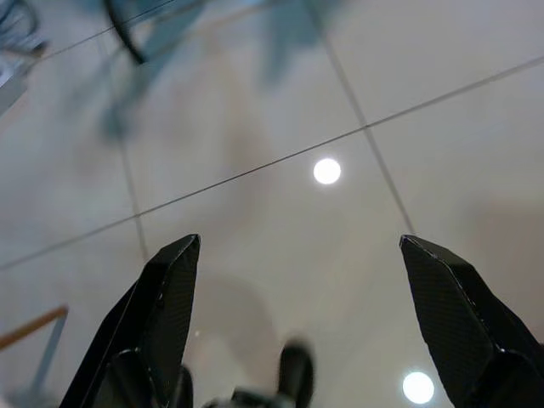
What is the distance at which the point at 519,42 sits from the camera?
0.828 metres

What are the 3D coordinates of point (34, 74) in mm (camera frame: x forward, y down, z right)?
(992, -361, -698)

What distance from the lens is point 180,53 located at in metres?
0.933

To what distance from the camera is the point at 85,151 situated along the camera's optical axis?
35.26 inches

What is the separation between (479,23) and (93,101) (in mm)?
1017

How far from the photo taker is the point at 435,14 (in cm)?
84.7

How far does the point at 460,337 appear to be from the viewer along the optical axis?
0.258 ft

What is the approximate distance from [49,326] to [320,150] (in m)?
0.752

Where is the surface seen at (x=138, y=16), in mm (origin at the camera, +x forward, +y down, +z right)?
(976, -520, -389)

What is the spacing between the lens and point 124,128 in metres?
0.900

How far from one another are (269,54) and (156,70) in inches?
12.24

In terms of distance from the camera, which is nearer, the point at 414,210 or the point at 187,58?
the point at 414,210

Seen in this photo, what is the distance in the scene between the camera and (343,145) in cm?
77.8

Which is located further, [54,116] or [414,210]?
[54,116]

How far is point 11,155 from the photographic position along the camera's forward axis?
0.921m

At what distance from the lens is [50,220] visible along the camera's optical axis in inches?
33.94

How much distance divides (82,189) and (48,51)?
452 mm

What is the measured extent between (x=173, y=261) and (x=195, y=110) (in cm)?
84.3

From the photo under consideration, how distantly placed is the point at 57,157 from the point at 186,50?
1.473 feet

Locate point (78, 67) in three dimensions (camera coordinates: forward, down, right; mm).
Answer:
(975, -374, -559)

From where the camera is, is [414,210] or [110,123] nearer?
[414,210]
